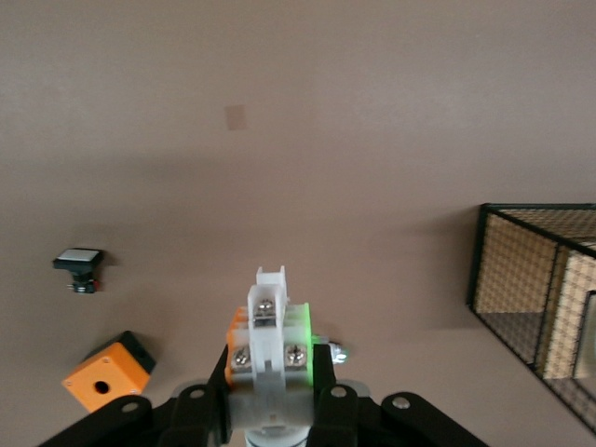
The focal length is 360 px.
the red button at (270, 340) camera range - 12.3 cm
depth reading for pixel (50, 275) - 50.1 cm
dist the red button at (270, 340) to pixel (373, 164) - 38.2 cm
